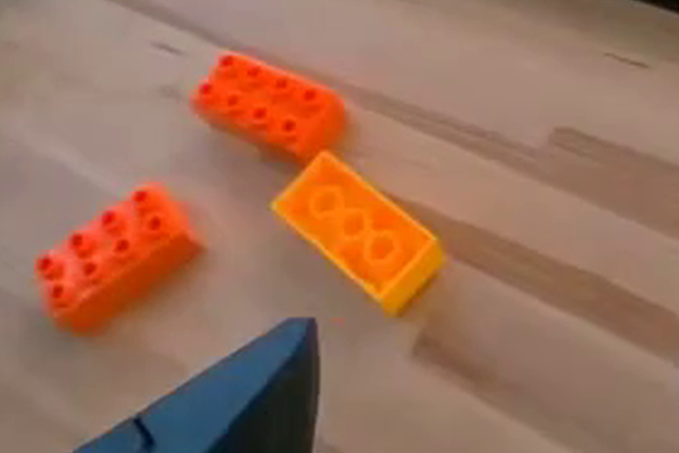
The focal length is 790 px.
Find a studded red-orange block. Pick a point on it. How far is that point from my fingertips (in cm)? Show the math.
Where the fingertips would meet: at (514, 346), depth ≈ 10.9 cm
Studded red-orange block: at (112, 260), depth ≈ 32.6 cm
Forward = object depth − fingertip depth = 32.6 − 10.9 = 21.7 cm
Right of the fingertips ≈ -14.6 cm
Down from the fingertips ≈ 0.2 cm
Straight-line distance = √(forward² + right² + down²) = √(21.7² + (-14.6)² + 0.2²) = 26.2 cm
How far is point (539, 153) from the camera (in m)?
0.33
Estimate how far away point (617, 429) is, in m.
0.28
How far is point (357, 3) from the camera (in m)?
0.39
